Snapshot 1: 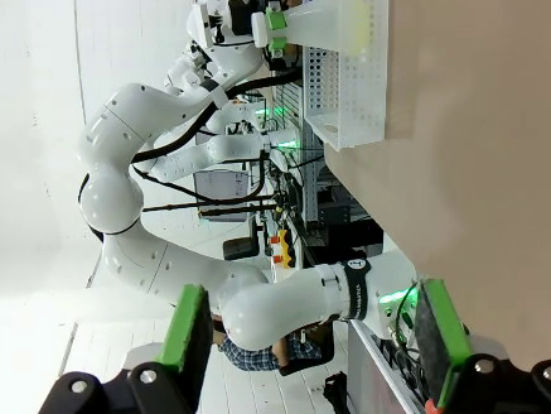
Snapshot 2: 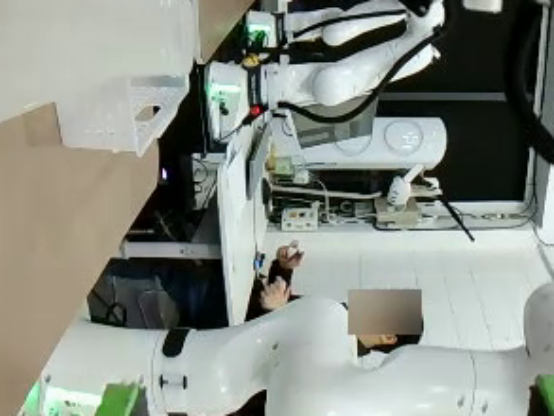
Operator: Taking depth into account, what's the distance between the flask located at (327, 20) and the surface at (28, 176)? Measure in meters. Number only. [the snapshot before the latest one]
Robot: 4.5
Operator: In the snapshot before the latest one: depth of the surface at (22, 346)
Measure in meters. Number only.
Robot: 3.6
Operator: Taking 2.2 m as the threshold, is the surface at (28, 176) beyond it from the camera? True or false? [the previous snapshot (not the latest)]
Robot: True.
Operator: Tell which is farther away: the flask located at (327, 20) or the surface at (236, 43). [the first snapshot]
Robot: surface at (236, 43)
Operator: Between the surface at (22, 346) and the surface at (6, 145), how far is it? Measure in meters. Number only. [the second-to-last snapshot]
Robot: 2.0
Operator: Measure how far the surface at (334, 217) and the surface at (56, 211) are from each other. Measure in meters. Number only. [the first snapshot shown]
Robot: 3.5
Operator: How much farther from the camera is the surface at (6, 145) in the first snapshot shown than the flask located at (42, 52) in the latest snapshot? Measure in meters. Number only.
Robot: 3.8
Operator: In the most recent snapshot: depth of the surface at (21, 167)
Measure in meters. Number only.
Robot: 0.5
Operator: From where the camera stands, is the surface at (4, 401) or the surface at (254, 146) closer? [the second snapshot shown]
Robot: surface at (4, 401)
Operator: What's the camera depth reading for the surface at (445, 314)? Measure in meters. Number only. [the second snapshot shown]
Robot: 4.2
